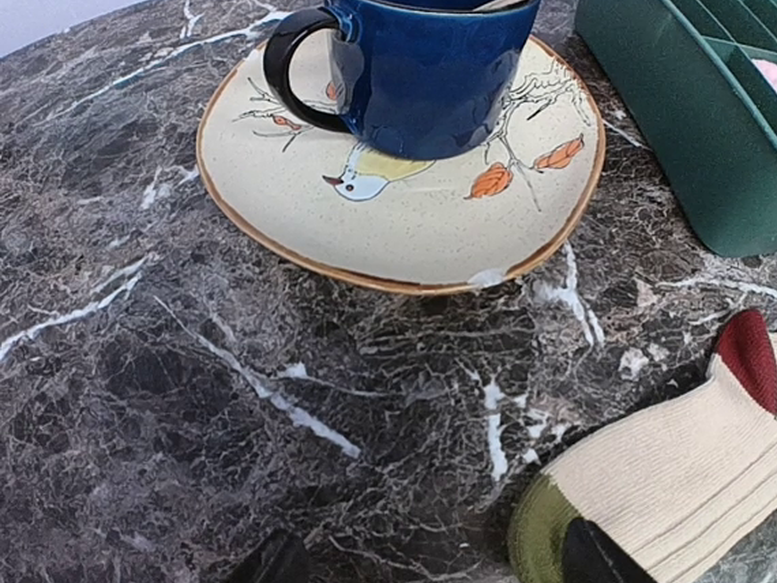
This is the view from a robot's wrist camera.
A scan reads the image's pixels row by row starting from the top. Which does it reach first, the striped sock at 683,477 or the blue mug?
the blue mug
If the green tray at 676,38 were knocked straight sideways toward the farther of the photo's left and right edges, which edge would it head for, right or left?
left
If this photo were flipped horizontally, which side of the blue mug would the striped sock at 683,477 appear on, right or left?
left
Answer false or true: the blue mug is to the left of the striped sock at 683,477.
true
